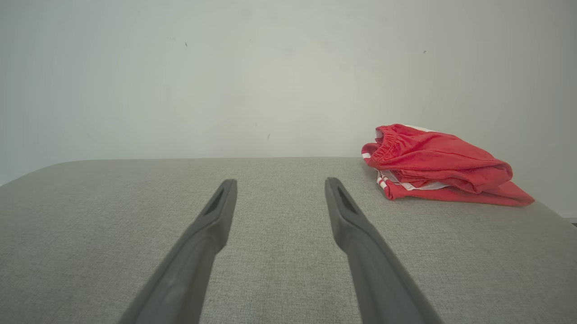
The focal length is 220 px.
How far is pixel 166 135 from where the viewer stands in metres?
0.663

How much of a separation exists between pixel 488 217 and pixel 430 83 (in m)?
0.403

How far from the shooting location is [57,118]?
0.658 metres

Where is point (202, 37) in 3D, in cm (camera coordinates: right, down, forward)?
(-21.6, -35.3, 54.5)

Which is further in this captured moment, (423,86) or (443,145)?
(423,86)

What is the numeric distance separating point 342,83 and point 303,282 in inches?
20.13

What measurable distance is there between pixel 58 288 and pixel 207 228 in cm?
24.6

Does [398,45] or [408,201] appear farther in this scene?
[398,45]

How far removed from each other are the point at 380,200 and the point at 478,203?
0.141m

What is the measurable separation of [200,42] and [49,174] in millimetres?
442

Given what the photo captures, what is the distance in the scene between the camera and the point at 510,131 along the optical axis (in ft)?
1.889

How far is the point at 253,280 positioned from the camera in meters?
0.210

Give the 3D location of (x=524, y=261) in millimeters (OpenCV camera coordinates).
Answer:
(246, 87, 219)

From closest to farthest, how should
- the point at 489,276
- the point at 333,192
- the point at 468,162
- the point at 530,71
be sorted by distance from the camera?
the point at 333,192 → the point at 489,276 → the point at 468,162 → the point at 530,71

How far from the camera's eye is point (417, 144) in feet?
1.073

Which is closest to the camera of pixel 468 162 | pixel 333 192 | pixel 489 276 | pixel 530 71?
pixel 333 192

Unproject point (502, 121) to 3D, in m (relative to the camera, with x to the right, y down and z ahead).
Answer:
(0.564, -0.152, 0.566)

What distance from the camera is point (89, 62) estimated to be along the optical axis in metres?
0.589

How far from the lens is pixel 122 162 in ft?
1.521

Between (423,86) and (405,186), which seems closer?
(405,186)

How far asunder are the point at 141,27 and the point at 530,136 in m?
1.067

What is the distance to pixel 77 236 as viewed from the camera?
259 millimetres

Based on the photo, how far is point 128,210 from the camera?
30.1 centimetres
